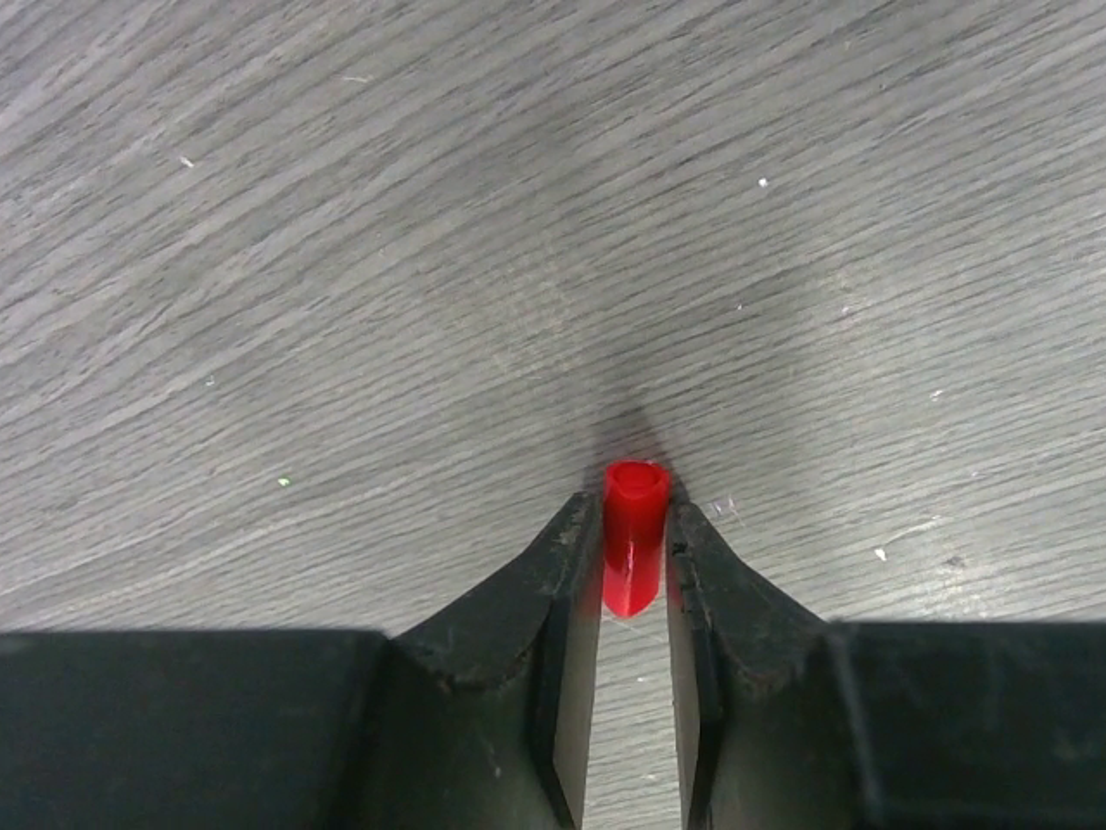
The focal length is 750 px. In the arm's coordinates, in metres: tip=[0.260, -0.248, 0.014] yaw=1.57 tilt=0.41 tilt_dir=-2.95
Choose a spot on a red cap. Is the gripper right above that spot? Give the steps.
Red cap: at (636, 479)
Where the gripper would land: (631, 508)
Gap right in the picture ≈ 0.001 m
Gap up in the picture ≈ 0.010 m
Picture right, in the arm's axes = (cos(yaw), sin(yaw)) = (cos(1.57), sin(1.57)) = (0.001, 1.000)
Picture up, in the arm's axes = (-sin(yaw), cos(yaw)) = (-1.000, 0.001)
Move = gap right × picture right + gap up × picture up = 0.001 × (0.001, 1.000) + 0.010 × (-1.000, 0.001) = (-0.010, 0.001) m
Target = tip + move = (0.260, -0.248) + (-0.010, 0.001) = (0.250, -0.247) m
Distance to move = √((-0.010)² + 0.001²) = 0.010 m
Lined up (within 0.02 m)? 0.010 < 0.02, so yes
